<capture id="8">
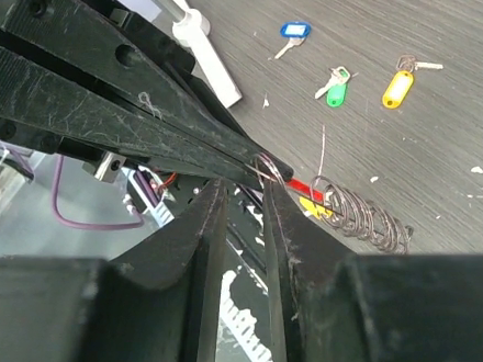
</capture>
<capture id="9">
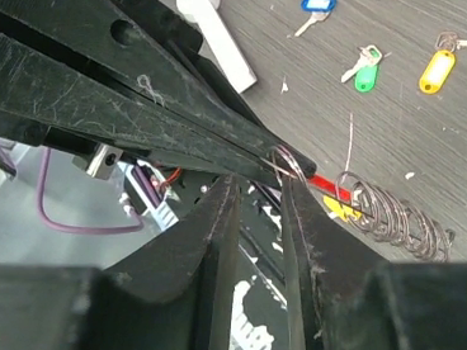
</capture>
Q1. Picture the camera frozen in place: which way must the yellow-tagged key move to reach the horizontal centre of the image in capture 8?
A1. left

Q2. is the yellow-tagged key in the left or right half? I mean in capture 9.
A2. right

